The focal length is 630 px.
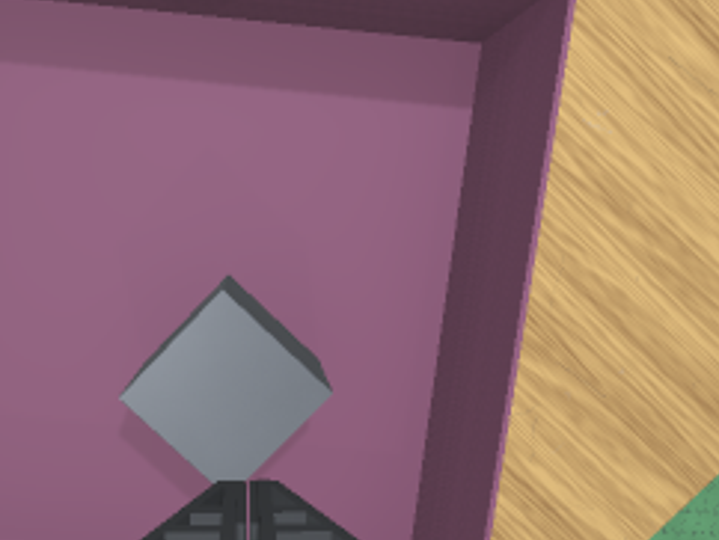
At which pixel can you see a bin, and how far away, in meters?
(93, 209), 0.262 meters

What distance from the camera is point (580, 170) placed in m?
0.301

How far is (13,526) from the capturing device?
0.876 feet

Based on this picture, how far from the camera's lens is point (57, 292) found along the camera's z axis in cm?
26.2

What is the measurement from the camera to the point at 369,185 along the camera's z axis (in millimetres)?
282

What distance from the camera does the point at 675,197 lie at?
309 millimetres

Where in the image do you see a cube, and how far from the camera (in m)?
(227, 384), 0.223 m

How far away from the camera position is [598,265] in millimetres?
306

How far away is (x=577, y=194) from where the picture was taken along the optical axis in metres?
0.301
